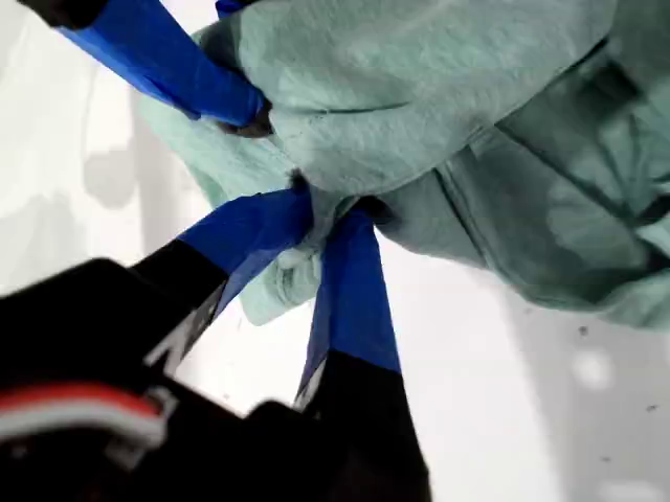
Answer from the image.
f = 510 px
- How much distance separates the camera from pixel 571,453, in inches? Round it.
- 9 inches
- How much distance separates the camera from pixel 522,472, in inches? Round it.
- 10 inches
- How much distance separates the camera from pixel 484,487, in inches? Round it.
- 11 inches
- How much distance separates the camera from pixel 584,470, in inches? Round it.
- 9 inches
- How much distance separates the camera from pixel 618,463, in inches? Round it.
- 9 inches
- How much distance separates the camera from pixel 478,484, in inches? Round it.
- 11 inches
